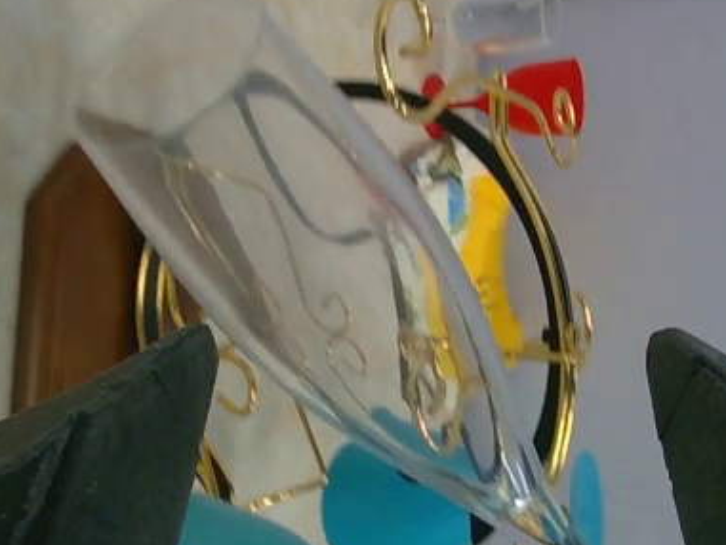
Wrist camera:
Query: quick q: the surface at [202, 502] farther from cam than the surface at [698, 302]?
a: No b: Yes
Result: a: No
Query: Checking: how far is the surface at [2, 366] from my camera right now?
a: 60.9 centimetres b: 88.5 centimetres c: 28.9 centimetres d: 42.0 centimetres
Result: d: 42.0 centimetres
Query: The surface at [319, 14] or the surface at [132, 401]: which one is nearer the camera?
a: the surface at [319, 14] b: the surface at [132, 401]
Result: b: the surface at [132, 401]
Query: 170 centimetres: is the surface at [517, 313] farther than that from the camera?
a: Yes b: No
Result: b: No
Query: Checking: how far is the surface at [389, 526] from my camera right now?
a: 46.8 centimetres b: 86.1 centimetres c: 25.4 centimetres
Result: a: 46.8 centimetres
Query: How far from the surface at [698, 302] is the surface at [517, 313]?
a: 48.2 centimetres b: 23.5 centimetres
Result: b: 23.5 centimetres
Query: how far apart the surface at [389, 526] and the surface at [319, 14]
a: 78.3 centimetres b: 42.8 centimetres
Result: b: 42.8 centimetres
